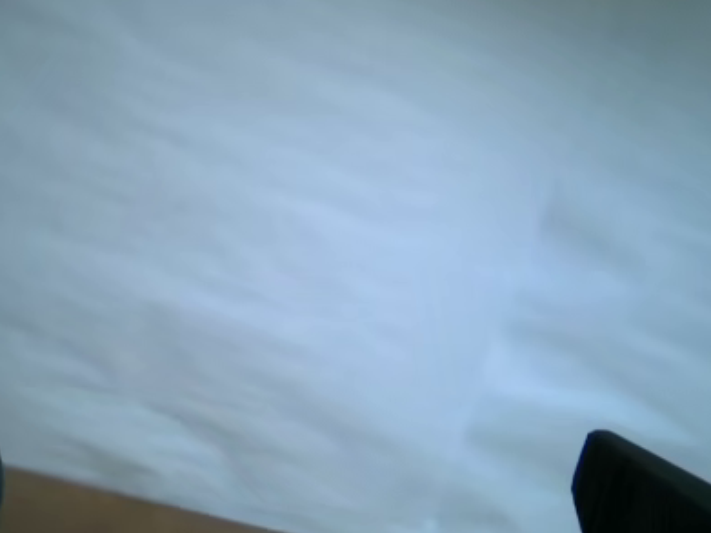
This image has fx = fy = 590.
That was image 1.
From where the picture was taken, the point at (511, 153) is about 0.654 m away.
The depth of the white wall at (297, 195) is 0.621 m.
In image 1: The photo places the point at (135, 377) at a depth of 0.622 m.
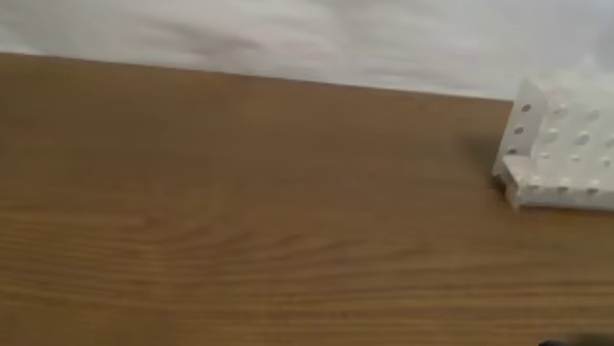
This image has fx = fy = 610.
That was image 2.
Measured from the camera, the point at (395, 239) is 0.430 m away.
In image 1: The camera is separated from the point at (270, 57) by 0.591 m.
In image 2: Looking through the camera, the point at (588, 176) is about 0.485 m away.
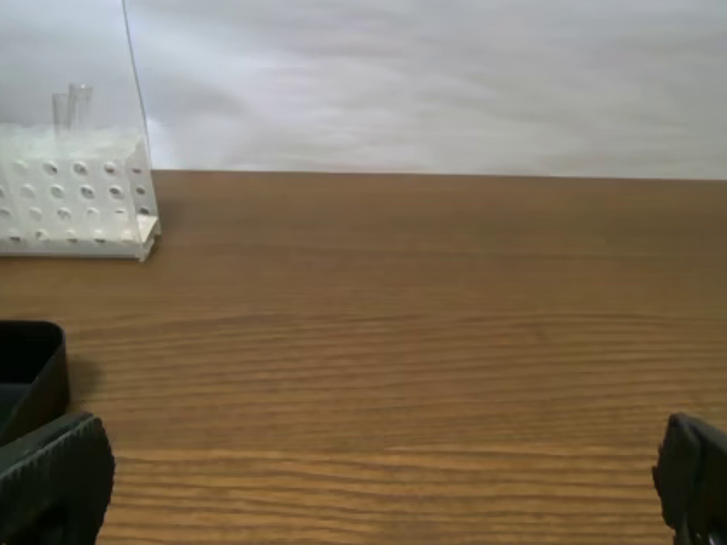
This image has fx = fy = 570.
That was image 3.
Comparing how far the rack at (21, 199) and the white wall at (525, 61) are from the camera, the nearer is the rack.
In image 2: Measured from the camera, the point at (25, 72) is 0.579 m away.
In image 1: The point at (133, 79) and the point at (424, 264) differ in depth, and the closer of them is the point at (133, 79).
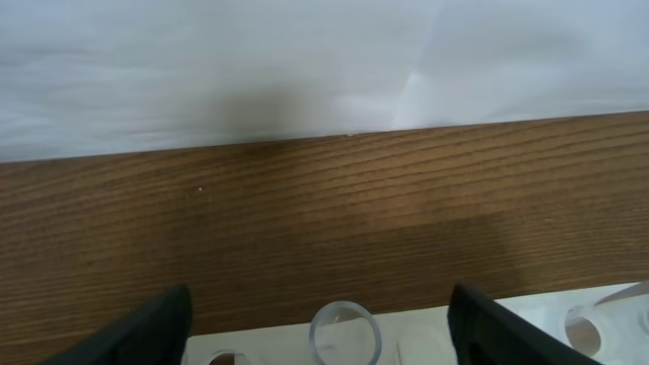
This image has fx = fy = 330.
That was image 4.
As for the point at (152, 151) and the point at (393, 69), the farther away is the point at (152, 151).
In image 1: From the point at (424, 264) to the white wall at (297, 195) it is 0.160 m.
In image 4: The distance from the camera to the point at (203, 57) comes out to 0.189 m.
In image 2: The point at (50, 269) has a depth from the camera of 0.353 m.
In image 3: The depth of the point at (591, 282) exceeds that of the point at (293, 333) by 0.063 m.
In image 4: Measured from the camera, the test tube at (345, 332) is 0.189 m away.
